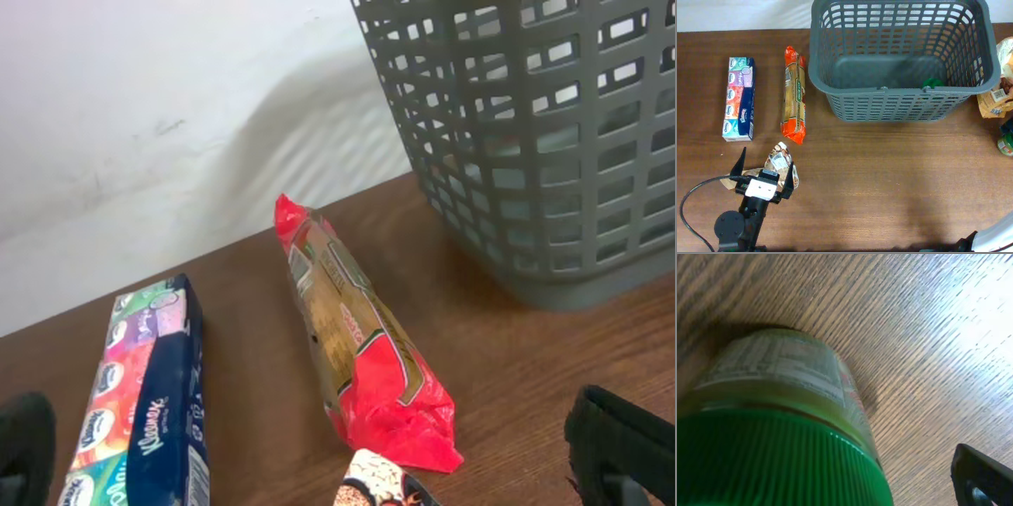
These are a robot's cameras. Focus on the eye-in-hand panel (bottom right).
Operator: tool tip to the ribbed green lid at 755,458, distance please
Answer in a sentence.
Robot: The distance from the fingertips to the ribbed green lid at 755,458 is 52 millimetres.
